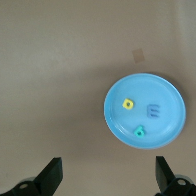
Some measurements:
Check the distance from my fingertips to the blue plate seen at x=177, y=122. The separation between the fingertips and the blue plate seen at x=177, y=122 measures 26.8 cm.
